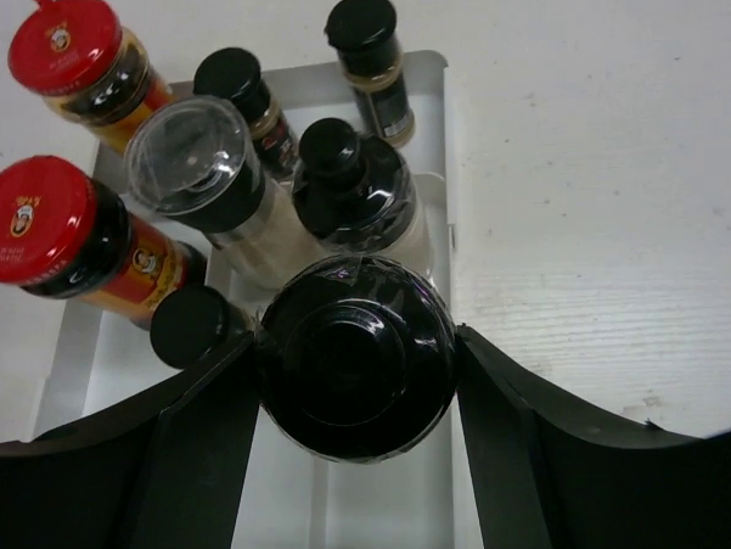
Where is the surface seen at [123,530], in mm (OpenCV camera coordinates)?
(-35, 36, 68)

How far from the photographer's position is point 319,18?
41.8 centimetres

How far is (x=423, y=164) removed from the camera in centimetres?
34.8

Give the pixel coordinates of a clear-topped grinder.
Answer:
[190, 164]

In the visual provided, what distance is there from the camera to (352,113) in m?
0.375

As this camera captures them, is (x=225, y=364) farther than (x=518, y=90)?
No

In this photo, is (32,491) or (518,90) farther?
(518,90)

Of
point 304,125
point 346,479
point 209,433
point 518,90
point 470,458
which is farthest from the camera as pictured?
point 304,125

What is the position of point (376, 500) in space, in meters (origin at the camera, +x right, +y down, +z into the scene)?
(0.006, 0.134, 0.281)

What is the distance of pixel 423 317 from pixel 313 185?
119 millimetres

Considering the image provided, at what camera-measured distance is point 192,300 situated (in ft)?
0.746

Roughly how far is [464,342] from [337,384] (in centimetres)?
3.7

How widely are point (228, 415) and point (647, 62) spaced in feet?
1.248

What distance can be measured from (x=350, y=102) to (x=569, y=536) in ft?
1.176

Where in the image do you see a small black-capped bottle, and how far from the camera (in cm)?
[197, 328], 22.2 cm

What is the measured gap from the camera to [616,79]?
1.125 feet

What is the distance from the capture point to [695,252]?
29.4 cm

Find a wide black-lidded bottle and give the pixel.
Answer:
[355,354]

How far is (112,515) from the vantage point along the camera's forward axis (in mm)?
65

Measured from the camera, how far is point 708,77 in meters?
0.329
